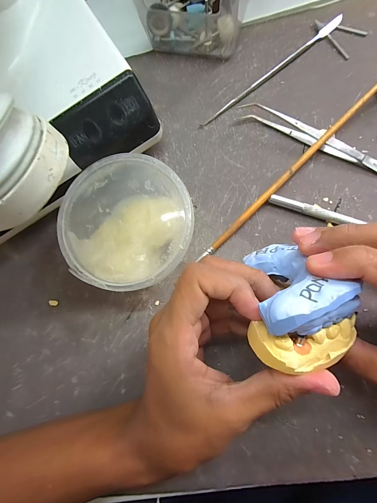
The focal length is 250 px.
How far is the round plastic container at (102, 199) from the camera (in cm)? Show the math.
Edge pixels: (124, 153), (124, 291)
Real span parallel to the image plane ~ 11.5 cm
Span in pixels = 291 - 153 = 138 px
Depth = focal length * real span / span in pixels = 250 * 11.5 / 138 = 20.8 cm
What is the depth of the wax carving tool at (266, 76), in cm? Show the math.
Edge pixels: (203, 127), (343, 16)
Real span parallel to the image plane ~ 16.5 cm
Span in pixels = sqrt((343 - 203)**2 + (127 - 16)**2) = 179 px
Depth = focal length * real span / span in pixels = 250 * 16.5 / 179 = 23.0 cm
